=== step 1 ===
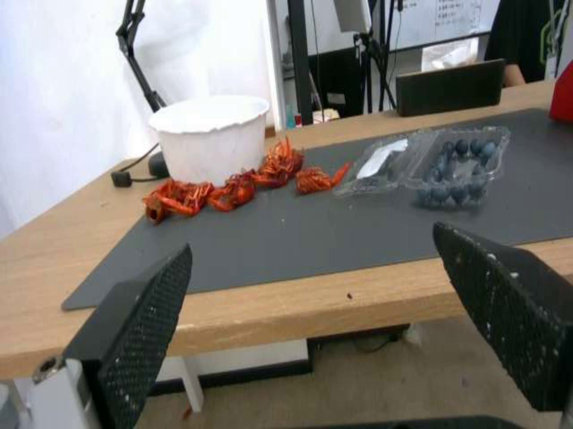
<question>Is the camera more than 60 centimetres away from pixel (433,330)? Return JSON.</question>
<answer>{"result": true}</answer>
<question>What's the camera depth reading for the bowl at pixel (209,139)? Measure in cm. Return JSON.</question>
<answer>{"result_cm": 47.6}</answer>
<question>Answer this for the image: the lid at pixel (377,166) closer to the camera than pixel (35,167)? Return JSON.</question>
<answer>{"result": true}</answer>
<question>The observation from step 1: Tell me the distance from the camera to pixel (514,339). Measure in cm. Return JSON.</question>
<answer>{"result_cm": 7.9}</answer>
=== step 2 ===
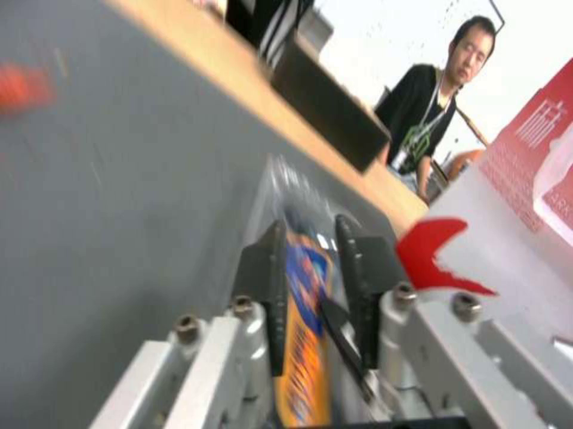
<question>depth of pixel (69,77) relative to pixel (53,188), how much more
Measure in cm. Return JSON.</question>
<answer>{"result_cm": 5.6}</answer>
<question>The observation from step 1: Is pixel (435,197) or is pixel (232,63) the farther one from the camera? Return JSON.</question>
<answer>{"result": "pixel (232,63)"}</answer>
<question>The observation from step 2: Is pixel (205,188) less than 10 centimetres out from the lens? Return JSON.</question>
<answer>{"result": false}</answer>
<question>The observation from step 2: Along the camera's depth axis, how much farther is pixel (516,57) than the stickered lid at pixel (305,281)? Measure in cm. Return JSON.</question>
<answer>{"result_cm": 219.3}</answer>
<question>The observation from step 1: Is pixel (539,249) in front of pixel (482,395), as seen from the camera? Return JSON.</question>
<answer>{"result": true}</answer>
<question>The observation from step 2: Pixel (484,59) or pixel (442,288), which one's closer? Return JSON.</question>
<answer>{"result": "pixel (442,288)"}</answer>
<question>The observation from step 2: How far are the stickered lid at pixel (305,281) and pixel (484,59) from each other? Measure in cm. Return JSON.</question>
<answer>{"result_cm": 179.9}</answer>
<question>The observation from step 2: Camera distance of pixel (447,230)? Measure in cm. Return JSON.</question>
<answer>{"result_cm": 36.8}</answer>
